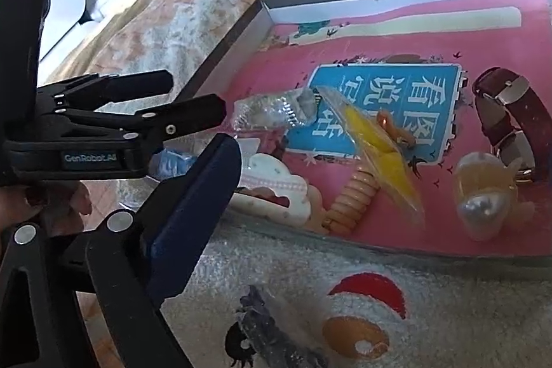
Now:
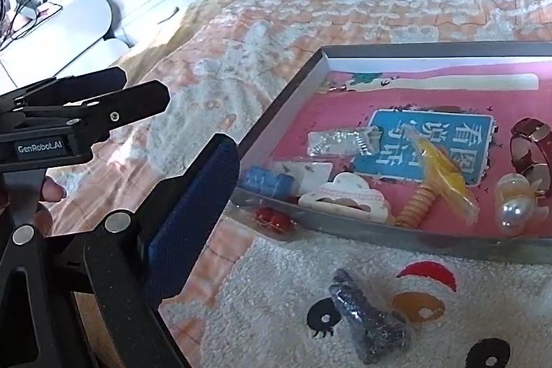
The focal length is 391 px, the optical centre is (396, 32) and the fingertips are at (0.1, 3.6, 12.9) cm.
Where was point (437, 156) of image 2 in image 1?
[369, 133]
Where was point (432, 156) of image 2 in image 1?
[362, 134]
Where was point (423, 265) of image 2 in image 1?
[363, 278]
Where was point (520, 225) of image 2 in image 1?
[493, 227]
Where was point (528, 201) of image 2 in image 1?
[501, 195]
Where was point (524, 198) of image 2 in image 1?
[495, 192]
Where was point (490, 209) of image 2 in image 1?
[450, 203]
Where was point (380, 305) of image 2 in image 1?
[298, 339]
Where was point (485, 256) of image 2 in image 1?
[446, 269]
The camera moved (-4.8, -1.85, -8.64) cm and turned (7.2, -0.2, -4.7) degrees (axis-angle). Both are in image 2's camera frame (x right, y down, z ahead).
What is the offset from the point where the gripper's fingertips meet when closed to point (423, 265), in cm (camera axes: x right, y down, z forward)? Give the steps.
Same point in image 1: (363, 278)
Lens distortion: too large to triangulate
Estimated depth: about 24.7 cm
Right of the camera: about 2.0 cm
Down from the camera: about 16.9 cm
Offset = (right, down, depth) - fingertips = (2.0, 16.9, 24.7) - (0.1, 3.6, 12.9) = (1.9, 13.3, 11.8) cm
Would the fingertips close on that exact spot? no
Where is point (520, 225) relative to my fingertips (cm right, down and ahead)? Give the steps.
Same point in image 1: (493, 227)
Lens distortion: too large to triangulate
Estimated depth: about 23.5 cm
Right of the camera: about 8.5 cm
Down from the camera: about 13.2 cm
Offset = (right, down, depth) - fingertips = (8.5, 13.2, 23.5) - (0.1, 3.6, 12.9) = (8.4, 9.6, 10.6) cm
Would the fingertips close on that exact spot? no
